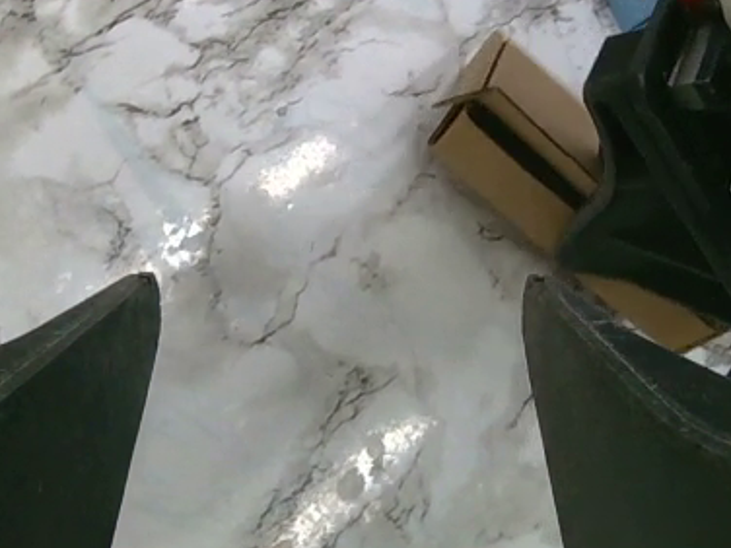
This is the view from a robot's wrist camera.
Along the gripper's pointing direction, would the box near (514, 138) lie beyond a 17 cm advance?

No

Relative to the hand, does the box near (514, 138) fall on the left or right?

Right

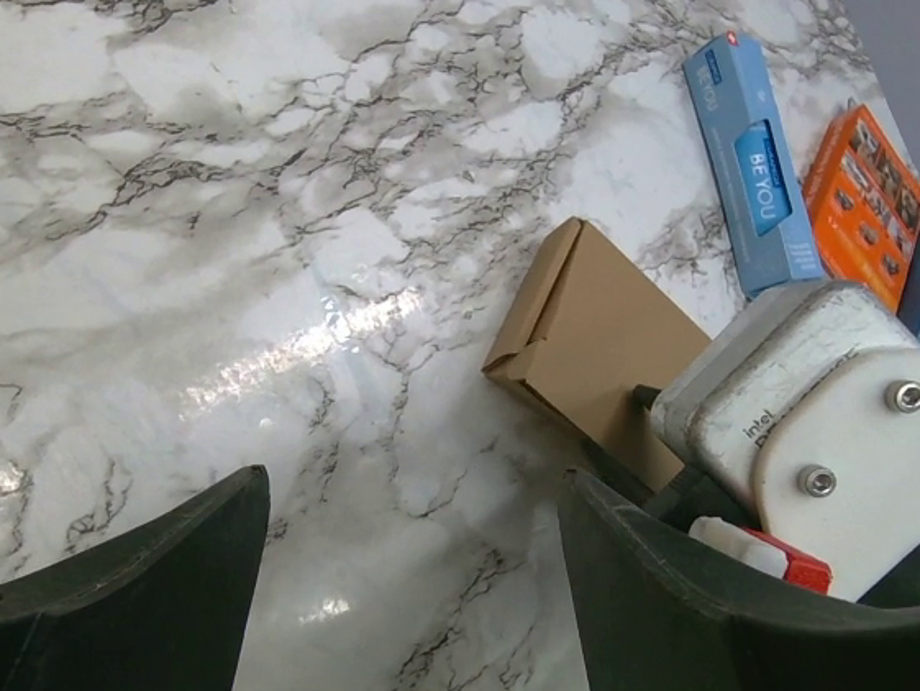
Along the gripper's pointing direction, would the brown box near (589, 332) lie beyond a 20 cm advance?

No

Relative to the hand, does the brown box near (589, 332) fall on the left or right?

Right

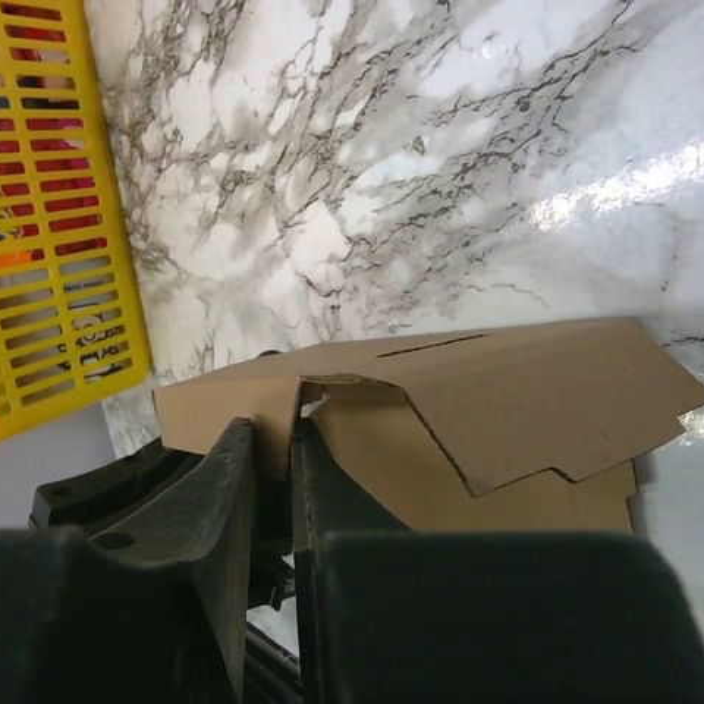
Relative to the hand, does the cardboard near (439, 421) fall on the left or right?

Right

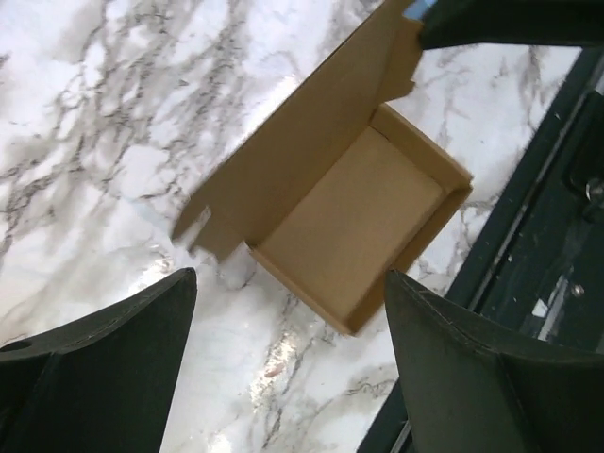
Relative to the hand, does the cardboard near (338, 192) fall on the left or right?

Right

